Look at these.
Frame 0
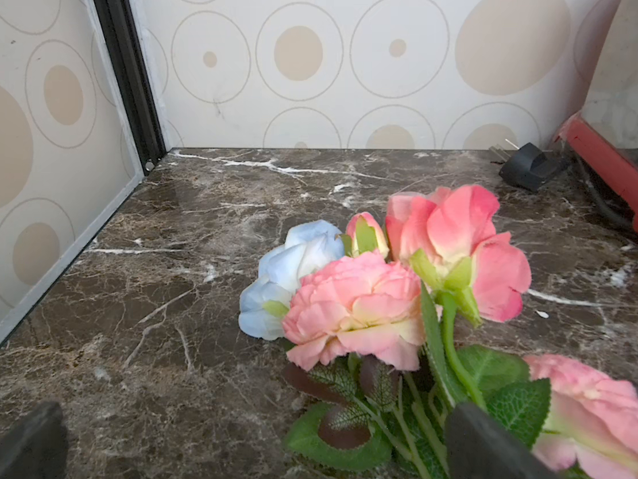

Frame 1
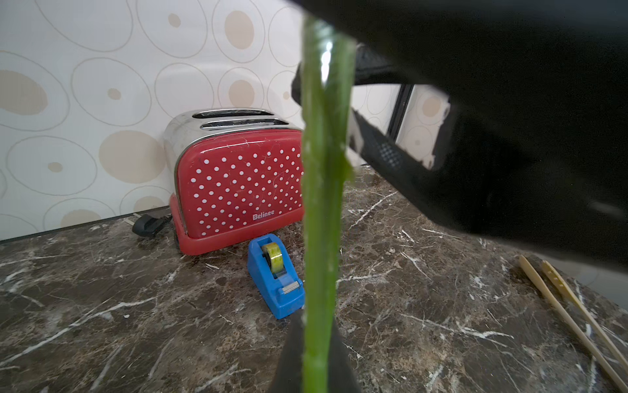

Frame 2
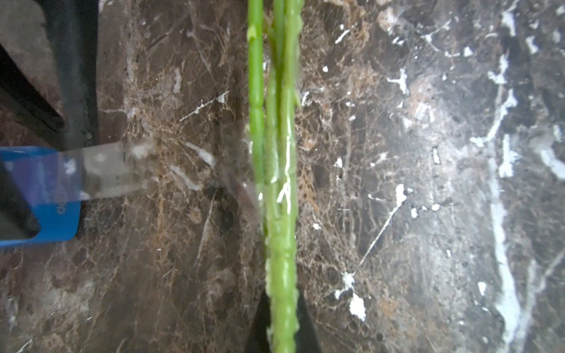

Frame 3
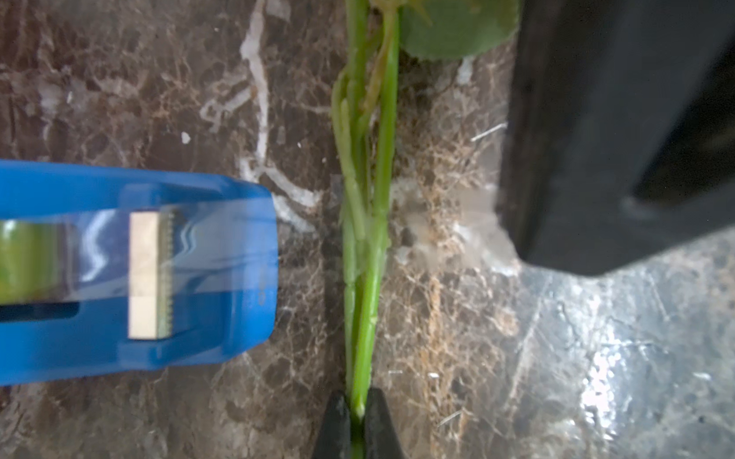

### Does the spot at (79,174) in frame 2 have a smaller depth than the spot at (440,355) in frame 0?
Yes.

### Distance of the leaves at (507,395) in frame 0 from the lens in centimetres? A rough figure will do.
19

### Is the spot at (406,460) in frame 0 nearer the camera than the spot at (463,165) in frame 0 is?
Yes.

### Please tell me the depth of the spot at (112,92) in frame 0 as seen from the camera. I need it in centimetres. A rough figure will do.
44

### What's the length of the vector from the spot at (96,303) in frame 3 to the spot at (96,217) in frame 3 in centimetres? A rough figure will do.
2

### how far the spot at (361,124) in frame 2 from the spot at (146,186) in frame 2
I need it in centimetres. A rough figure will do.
13

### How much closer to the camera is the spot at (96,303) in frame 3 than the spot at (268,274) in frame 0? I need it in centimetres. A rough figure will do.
16

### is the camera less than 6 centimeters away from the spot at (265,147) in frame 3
No.

